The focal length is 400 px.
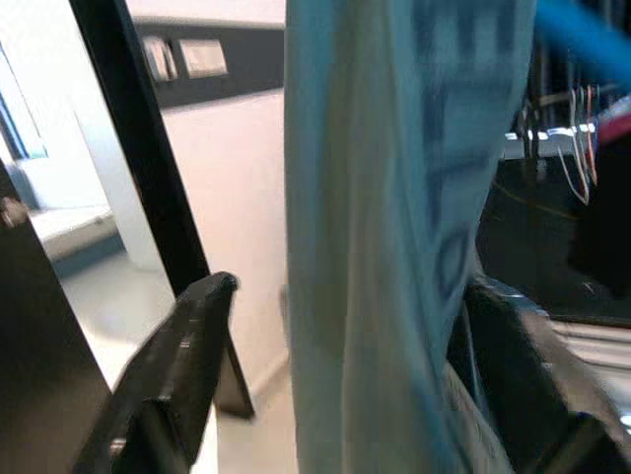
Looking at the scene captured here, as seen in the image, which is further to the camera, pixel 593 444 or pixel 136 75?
pixel 136 75

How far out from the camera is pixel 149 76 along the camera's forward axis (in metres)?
0.910

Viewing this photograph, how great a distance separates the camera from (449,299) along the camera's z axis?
0.081 m

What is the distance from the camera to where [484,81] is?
81 millimetres

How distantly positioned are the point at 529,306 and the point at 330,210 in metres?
0.047

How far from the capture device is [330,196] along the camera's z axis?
0.093m

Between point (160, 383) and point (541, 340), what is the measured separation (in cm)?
7.0

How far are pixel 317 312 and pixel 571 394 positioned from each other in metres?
0.054

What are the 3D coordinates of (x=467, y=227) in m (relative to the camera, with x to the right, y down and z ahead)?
(0.031, -0.002, 0.083)

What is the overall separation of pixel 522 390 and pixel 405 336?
0.077ft

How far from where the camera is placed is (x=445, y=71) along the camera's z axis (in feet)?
0.261

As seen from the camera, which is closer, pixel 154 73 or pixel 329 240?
pixel 329 240

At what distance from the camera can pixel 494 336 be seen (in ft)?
0.267

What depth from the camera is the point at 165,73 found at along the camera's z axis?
0.939 meters

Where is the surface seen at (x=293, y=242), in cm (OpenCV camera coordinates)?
(-0.7, 0.2, 10.3)

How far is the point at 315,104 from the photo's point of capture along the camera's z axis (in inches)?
3.62

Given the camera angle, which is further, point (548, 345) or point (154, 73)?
point (154, 73)

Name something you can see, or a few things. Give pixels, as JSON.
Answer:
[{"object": "towel", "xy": [394, 248]}]
